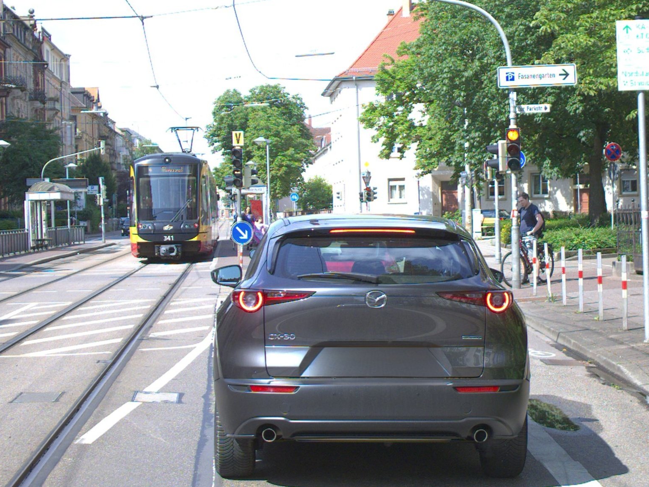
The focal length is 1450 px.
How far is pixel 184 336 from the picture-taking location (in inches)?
708

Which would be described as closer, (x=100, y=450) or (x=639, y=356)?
(x=100, y=450)

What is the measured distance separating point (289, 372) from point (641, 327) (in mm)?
10374

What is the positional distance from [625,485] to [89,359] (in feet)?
26.1

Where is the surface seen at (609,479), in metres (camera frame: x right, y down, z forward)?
(1.74, 1.43, 8.83)

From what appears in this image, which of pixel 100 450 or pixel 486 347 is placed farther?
pixel 100 450

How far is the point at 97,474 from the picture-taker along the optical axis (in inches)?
334

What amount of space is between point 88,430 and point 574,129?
40.2m

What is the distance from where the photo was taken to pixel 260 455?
777 cm

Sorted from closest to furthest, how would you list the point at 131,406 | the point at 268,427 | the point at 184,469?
the point at 268,427
the point at 184,469
the point at 131,406

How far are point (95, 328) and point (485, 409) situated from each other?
494 inches

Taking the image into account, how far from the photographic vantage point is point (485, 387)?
768 centimetres

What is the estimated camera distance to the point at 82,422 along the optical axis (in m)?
10.8

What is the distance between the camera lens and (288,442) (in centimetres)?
808

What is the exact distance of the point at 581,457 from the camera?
945 cm

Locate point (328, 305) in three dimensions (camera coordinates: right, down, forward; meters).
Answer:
(0.02, 0.32, 7.69)

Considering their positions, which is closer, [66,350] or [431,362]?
[431,362]

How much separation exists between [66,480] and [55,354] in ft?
25.1

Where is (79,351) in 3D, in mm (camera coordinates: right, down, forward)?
(-2732, 1197, 16187)

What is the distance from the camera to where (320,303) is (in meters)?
7.55

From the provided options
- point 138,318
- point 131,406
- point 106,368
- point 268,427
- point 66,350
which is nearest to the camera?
point 268,427

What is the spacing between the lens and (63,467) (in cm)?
859

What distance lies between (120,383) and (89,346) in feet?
12.3
